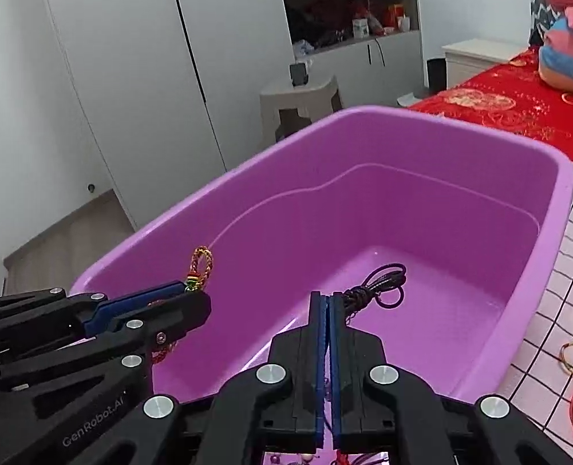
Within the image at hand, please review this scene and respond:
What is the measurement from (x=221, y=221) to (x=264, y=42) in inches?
57.44

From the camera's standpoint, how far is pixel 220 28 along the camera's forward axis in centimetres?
133.3

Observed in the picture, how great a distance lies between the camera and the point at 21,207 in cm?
167.2

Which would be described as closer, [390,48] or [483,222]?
[483,222]

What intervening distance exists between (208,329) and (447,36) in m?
2.292

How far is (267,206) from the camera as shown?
33.3cm

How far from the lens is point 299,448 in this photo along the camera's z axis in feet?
0.225

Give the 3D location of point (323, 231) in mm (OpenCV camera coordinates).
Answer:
(41, -1, 391)

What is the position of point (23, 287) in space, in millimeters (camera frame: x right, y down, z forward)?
(-1439, 302, 1506)

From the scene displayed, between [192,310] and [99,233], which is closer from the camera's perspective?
[192,310]

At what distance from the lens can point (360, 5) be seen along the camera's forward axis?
1908 mm

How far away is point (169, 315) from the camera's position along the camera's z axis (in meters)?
0.146

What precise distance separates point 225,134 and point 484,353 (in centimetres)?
160.5

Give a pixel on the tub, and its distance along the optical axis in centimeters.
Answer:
(560, 200), 18.1 centimeters

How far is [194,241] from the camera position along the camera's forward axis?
29.2cm

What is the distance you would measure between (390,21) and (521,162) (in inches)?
87.57

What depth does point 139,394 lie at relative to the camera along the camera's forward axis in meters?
0.097

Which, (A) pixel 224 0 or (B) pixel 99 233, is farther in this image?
(B) pixel 99 233

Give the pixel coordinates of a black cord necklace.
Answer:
(379, 286)
